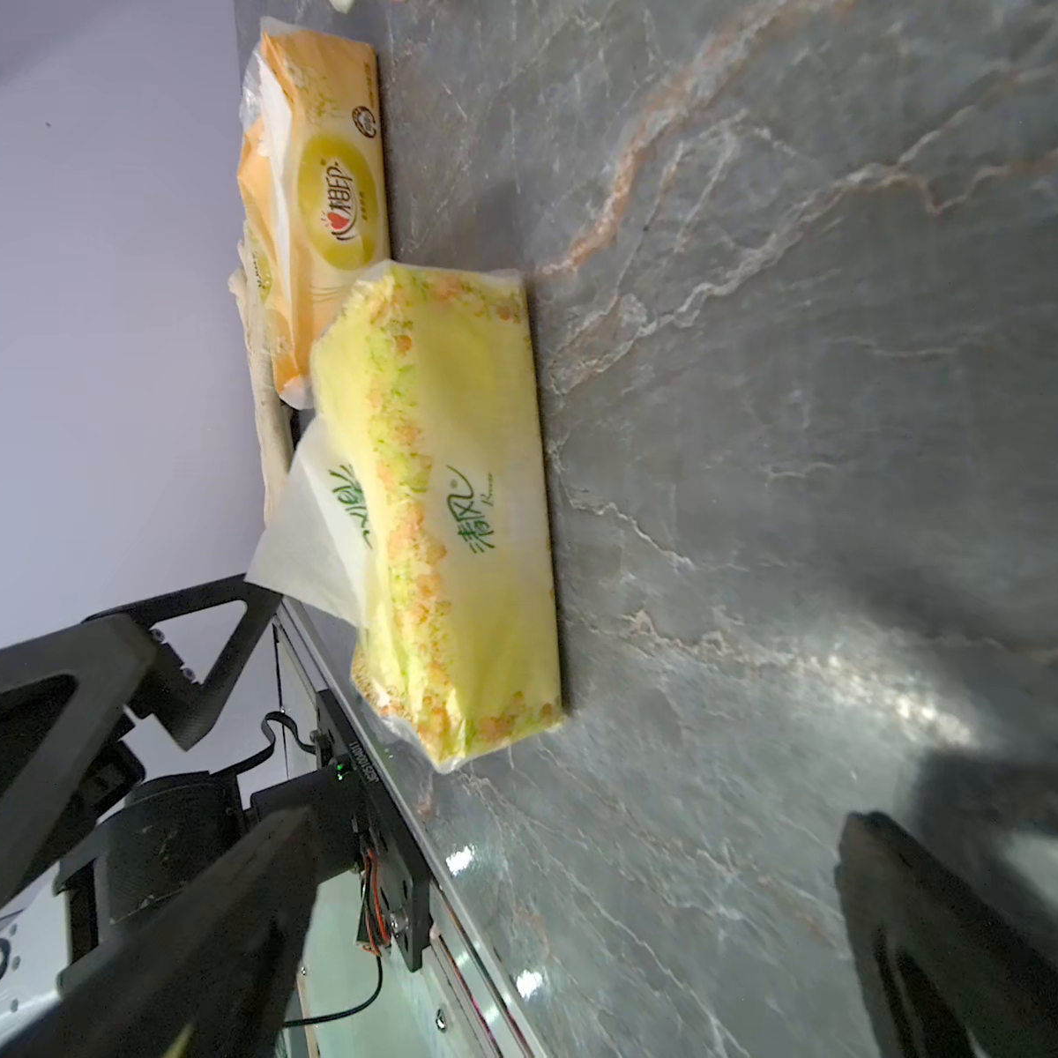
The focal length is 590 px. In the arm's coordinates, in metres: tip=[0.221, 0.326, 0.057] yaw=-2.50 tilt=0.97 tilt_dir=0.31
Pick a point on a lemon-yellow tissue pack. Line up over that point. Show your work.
Lemon-yellow tissue pack: at (422, 368)
Spot straight below the gripper: (757, 753)
Offset right in the image ≈ -0.083 m
Offset up in the image ≈ 0.073 m
Image right, in the arm's axes = (cos(yaw), sin(yaw)) = (cos(-2.50), sin(-2.50)) = (-0.801, -0.598)
Image up, in the arm's axes = (-sin(yaw), cos(yaw)) = (0.598, -0.801)
Move = offset right × image right + offset up × image up = -0.083 × (-0.801, -0.598) + 0.073 × (0.598, -0.801) = (0.110, -0.009) m
New position = tip + move = (0.221, 0.326) + (0.110, -0.009) = (0.331, 0.317) m
Length of the move = √(0.110² + (-0.009)²) = 0.110 m
Lined up already (within 0.02 m)? 0.110 ≥ 0.02, so no
